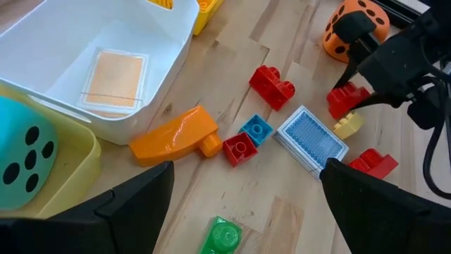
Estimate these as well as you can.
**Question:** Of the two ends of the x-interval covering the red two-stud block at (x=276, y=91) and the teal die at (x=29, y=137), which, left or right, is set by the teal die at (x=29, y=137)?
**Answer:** left

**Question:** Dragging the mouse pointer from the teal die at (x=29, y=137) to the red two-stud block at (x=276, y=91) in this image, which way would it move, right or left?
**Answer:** right

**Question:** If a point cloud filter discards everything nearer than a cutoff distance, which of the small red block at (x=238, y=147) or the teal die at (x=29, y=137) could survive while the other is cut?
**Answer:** the small red block

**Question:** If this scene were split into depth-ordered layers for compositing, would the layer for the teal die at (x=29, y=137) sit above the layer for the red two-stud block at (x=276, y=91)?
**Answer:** yes

